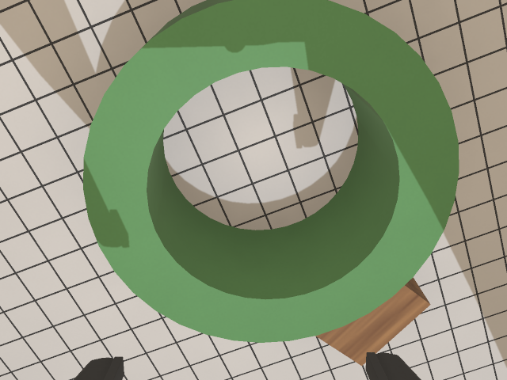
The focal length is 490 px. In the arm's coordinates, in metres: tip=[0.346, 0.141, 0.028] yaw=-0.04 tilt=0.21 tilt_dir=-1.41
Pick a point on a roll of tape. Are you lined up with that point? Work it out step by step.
Roll of tape: pixel (306, 254)
Going straight down, the gripper lands at: (234, 204)
Error right in the picture ≈ 0.025 m
Error up in the picture ≈ -0.010 m
Picture right, in the arm's axes = (cos(yaw), sin(yaw)) = (cos(-0.04), sin(-0.04)) = (0.999, -0.040)
Picture up, in the arm's axes = (-sin(yaw), cos(yaw)) = (0.040, 0.999)
Move = error right × picture right + error up × picture up = 0.025 × (0.999, -0.040) + (-0.010) × (0.040, 0.999) = (0.025, -0.011) m
Target = tip + move = (0.346, 0.141) + (0.025, -0.011) = (0.371, 0.130) m
Distance to move = √(0.025² + (-0.011)²) = 0.027 m
Lined up (within 0.02 m)? 0.027 ≥ 0.02, so no
